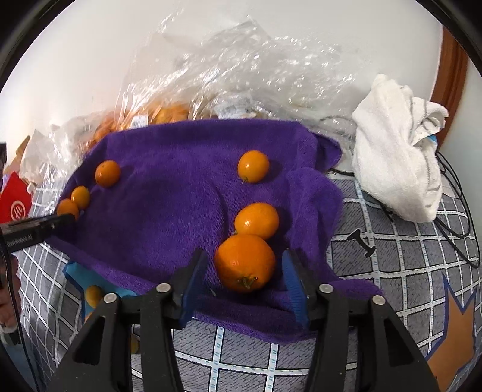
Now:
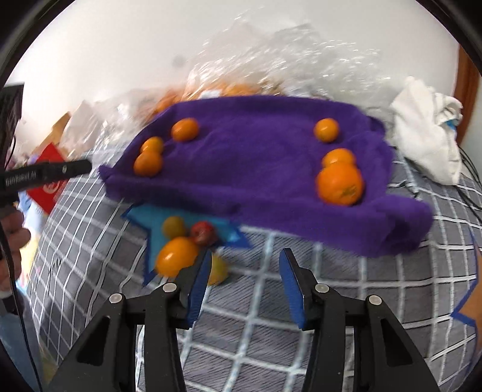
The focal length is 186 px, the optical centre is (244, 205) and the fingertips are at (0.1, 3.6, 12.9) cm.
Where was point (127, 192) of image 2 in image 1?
[62, 250]
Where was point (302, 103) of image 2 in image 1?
[231, 126]
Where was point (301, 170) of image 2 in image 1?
[212, 229]
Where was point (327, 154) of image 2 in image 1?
[241, 211]
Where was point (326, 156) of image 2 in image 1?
[239, 214]
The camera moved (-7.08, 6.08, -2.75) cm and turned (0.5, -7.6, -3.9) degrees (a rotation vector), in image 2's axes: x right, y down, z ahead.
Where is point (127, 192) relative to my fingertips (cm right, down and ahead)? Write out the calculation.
In image 1: (62, 250)
Lens distortion: too large to triangulate
Depth ≈ 20.1 cm
Right of the camera ≈ -14.8 cm
Down from the camera ≈ -1.6 cm
Offset = (right, down, depth) - fingertips = (-14.8, -1.6, 20.1) - (0.1, 3.6, 12.9) = (-14.9, -5.2, 7.2) cm
Is that point where the fingertips would close? no
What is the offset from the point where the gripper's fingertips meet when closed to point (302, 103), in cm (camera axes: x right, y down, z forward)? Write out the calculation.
In image 1: (231, 126)
Lens distortion: too large to triangulate
Depth ≈ 24.4 cm
Right of the camera ≈ 8.8 cm
Down from the camera ≈ -15.6 cm
Offset = (right, down, depth) - fingertips = (8.8, -15.6, 24.4) - (0.1, 3.6, 12.9) = (8.7, -19.2, 11.5) cm
Is that point where the fingertips would close? no
